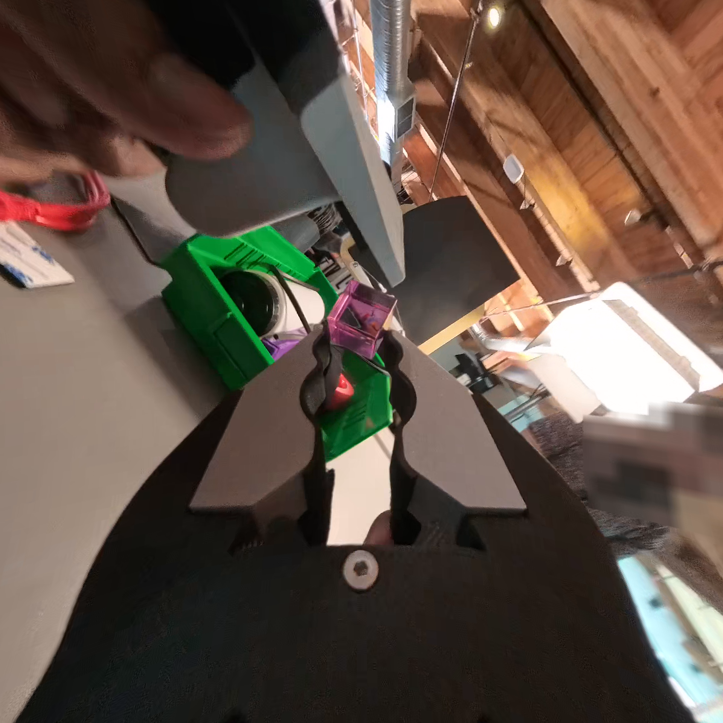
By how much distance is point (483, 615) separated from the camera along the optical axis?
1.82 inches

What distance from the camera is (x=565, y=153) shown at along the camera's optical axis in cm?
304.4

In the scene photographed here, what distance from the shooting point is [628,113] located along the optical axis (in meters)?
1.976

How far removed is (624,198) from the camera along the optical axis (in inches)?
108.81

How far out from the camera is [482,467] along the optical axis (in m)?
0.074

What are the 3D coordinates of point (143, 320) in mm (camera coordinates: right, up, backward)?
(-158, 30, -219)

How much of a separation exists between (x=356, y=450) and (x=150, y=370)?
32.5cm

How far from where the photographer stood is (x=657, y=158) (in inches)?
77.70

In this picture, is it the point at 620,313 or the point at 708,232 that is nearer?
the point at 620,313

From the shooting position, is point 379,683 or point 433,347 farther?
point 433,347

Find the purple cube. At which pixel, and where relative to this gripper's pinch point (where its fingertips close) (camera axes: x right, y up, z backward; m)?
(362,319), offset (0.003, 0.005, 0.012)

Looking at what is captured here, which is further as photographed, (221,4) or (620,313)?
(620,313)

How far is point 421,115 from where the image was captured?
4.256 meters

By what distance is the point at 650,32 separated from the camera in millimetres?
1875

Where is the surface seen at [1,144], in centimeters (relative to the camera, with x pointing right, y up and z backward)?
(-9.9, 6.0, -8.3)

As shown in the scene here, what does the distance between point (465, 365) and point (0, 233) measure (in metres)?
1.955

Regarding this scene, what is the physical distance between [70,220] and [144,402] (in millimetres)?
136

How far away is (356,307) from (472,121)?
5.139 m
